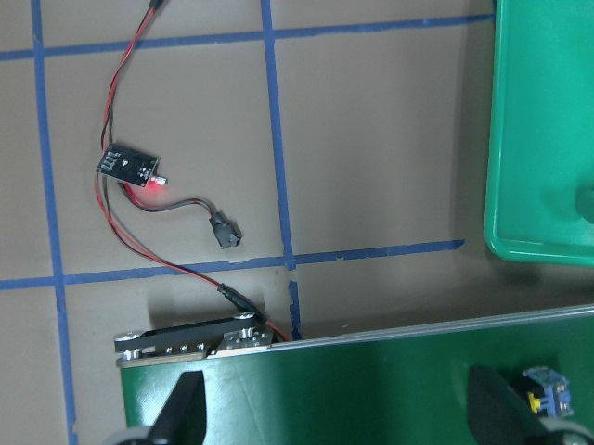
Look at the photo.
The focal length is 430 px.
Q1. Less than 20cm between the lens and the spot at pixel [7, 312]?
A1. No

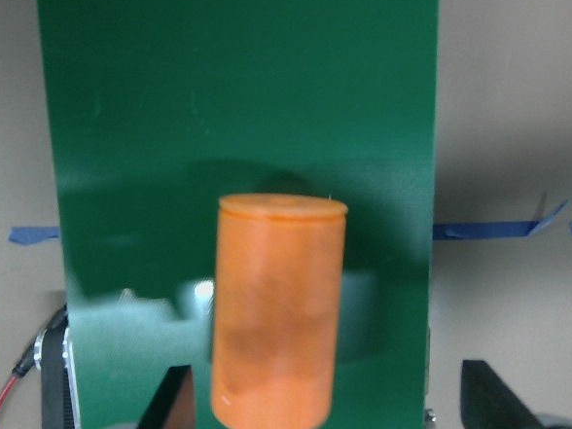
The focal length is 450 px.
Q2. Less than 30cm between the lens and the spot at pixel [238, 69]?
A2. Yes

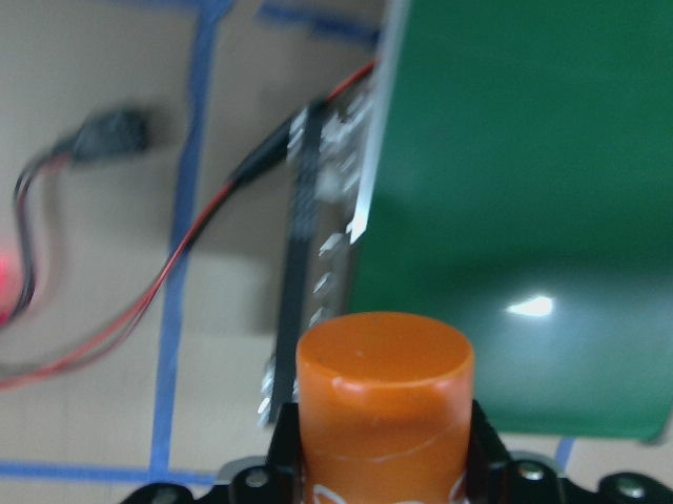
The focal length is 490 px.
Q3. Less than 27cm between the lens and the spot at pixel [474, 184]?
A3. Yes

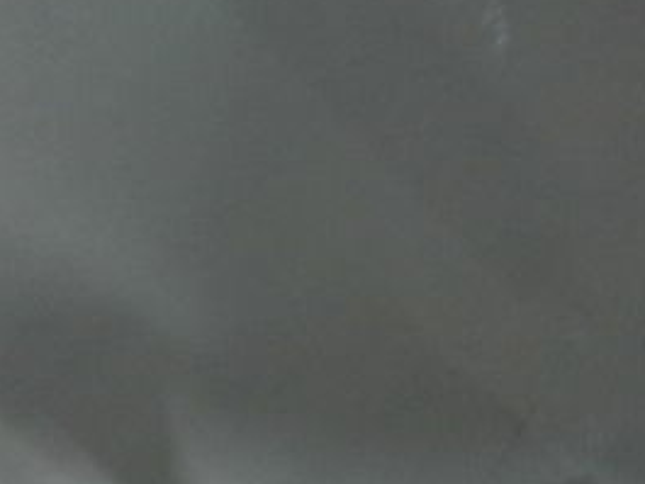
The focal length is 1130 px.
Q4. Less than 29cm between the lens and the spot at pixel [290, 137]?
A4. Yes

